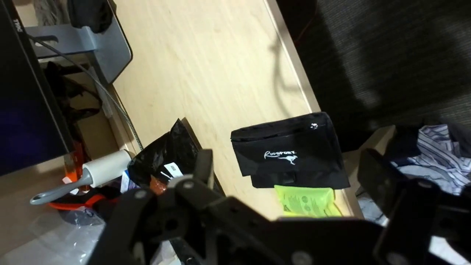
At which pixel can you see a desk, and how far away, in inches? (205, 66), 18.1 inches
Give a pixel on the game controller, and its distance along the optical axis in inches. I don't see any game controller in this image.
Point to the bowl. I'd need a view that shows the bowl, and this one doesn't.
